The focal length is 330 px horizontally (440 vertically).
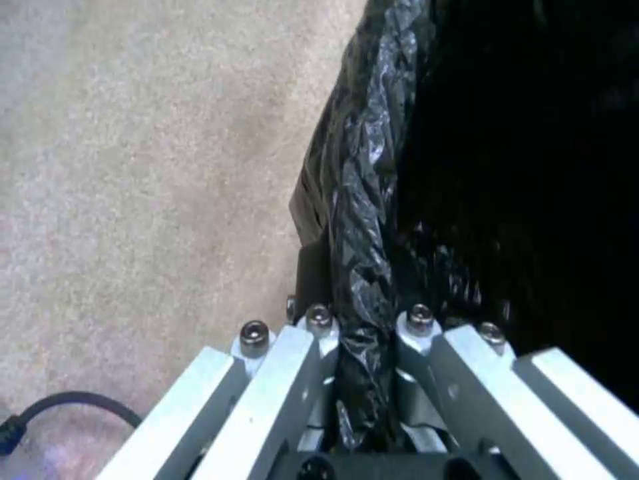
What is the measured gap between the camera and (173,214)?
316mm

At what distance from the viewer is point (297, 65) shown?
36.4 centimetres

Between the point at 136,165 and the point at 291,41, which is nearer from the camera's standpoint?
the point at 136,165

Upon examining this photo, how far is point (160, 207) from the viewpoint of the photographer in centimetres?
31.6

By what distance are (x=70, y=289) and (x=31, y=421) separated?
0.274 ft

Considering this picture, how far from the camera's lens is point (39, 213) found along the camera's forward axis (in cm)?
30.0

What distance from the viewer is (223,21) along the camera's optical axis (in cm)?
36.1

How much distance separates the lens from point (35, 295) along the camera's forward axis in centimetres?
28.5

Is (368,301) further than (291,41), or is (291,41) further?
(291,41)

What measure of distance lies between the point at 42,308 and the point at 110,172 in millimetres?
108

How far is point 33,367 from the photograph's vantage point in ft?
0.879

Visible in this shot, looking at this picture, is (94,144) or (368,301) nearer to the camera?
(368,301)

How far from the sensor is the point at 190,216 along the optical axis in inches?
12.48

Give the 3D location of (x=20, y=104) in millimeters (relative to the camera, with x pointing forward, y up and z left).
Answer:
(315, 100, 296)

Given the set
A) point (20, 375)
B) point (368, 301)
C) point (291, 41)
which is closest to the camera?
point (368, 301)

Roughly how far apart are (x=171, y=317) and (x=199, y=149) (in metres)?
0.128

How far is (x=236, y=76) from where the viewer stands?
35.0 cm

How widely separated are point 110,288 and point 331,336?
281 mm

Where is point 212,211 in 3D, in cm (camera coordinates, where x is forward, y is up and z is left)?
(32.0, 2.0, 10.6)

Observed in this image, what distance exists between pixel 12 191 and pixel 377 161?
364 millimetres

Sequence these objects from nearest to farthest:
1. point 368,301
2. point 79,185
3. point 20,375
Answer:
1. point 368,301
2. point 20,375
3. point 79,185

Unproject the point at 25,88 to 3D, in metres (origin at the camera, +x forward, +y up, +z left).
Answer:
(0.318, 0.113, 0.294)
